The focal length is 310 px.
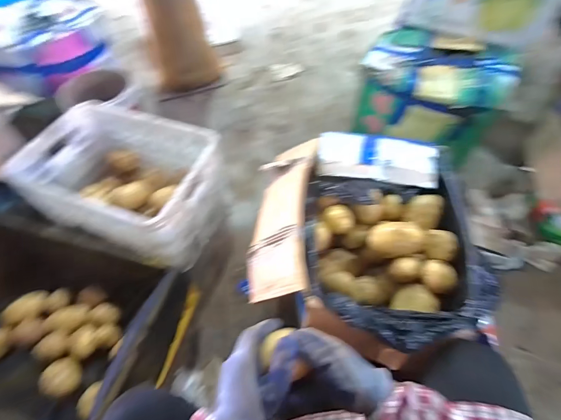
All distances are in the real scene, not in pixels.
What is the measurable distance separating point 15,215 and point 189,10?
1.07 metres

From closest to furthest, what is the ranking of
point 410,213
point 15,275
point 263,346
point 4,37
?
point 263,346
point 410,213
point 15,275
point 4,37

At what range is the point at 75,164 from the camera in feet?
3.17

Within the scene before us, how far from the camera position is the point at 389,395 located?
362mm

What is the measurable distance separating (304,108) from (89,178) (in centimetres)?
123.8

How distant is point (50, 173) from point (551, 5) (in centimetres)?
211.5

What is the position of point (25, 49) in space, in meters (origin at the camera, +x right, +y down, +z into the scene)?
(-0.923, -0.580, 1.110)

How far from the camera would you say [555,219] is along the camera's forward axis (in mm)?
1041

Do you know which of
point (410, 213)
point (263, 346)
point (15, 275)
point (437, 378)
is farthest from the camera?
point (15, 275)

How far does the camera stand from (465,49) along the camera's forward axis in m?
1.10

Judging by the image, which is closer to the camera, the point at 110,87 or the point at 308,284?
the point at 308,284

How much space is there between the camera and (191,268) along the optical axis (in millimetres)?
937

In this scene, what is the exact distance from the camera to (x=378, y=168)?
30.27 inches

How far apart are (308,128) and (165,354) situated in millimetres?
1020

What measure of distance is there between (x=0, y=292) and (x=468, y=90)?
146.8 centimetres

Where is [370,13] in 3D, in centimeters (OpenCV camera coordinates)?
(55.2, -120.9, 191.4)

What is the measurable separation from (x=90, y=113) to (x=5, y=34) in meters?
0.51

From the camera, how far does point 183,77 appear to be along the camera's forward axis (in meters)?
1.54

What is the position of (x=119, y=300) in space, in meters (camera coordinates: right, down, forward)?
(-0.436, 0.247, 0.823)

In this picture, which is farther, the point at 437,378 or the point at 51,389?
the point at 51,389

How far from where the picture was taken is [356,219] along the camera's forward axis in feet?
2.38

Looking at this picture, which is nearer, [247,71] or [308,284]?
[308,284]

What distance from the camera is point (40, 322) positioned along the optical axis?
2.729ft
